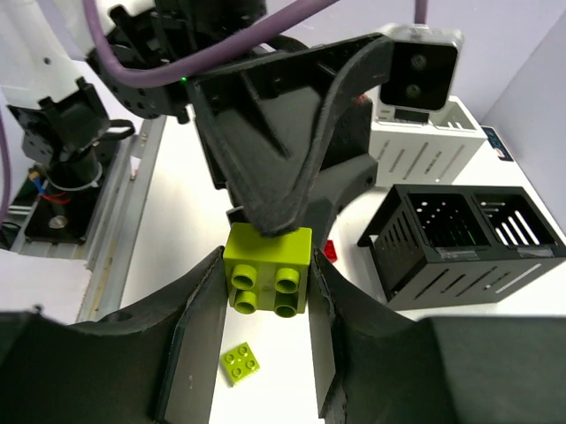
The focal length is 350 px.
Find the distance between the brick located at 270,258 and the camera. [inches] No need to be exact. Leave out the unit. 5
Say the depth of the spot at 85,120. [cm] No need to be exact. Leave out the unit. 38
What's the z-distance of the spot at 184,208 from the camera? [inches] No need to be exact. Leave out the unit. 19
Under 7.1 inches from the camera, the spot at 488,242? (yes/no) No.
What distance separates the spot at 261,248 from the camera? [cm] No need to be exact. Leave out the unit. 13
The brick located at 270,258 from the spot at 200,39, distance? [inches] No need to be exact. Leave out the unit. 6
